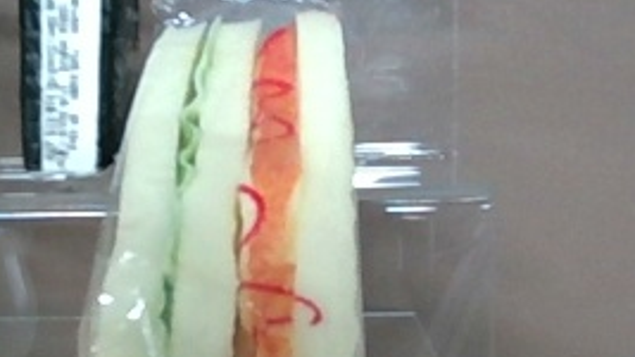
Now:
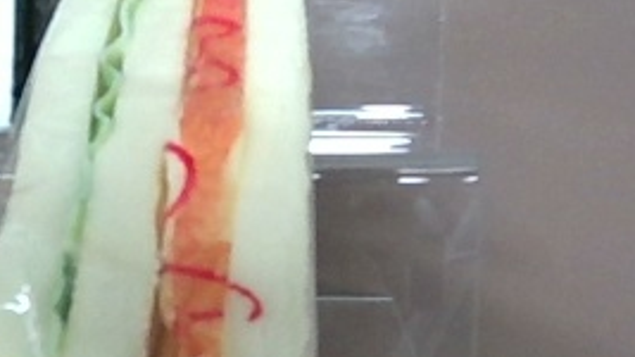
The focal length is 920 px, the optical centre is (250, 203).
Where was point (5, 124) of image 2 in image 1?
[92, 170]
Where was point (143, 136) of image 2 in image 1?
[221, 180]
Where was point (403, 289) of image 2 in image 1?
[424, 304]
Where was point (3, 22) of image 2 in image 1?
[89, 84]
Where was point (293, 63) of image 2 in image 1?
[338, 117]
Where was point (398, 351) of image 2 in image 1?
out of view
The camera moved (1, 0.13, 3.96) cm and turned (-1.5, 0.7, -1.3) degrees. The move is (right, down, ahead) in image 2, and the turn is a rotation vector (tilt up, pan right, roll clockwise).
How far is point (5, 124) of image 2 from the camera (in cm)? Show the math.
In image 1: (92, 170)
Lens distortion: small
Corrected for the turn = (92, 170) rotated by (1.5, -0.7, 1.3) degrees = (81, 142)
Disparity in x = 81 - 5 = 76 px
Pixels from centre = 81 - 250 = -169 px
Depth = (focal length * move right - pixels from centre * move ahead) / disparity = (920 * 1 - (-169) * 3.96) / 76 = (920 - (-669.24)) / 76 = 1589.24 / 76 = 20.9 cm
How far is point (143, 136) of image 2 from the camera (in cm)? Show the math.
In image 1: (221, 180)
Lens distortion: small
Corrected for the turn = (221, 180) rotated by (1.5, -0.7, 1.3) degrees = (211, 155)
Disparity in x = 211 - 143 = 68 px
Pixels from centre = 211 - 250 = -39 px
Depth = (focal length * move right - pixels from centre * move ahead) / disparity = (920 * 1 - (-39) * 3.96) / 68 = (920 - (-154.44)) / 68 = 1074.44 / 68 = 15.8 cm
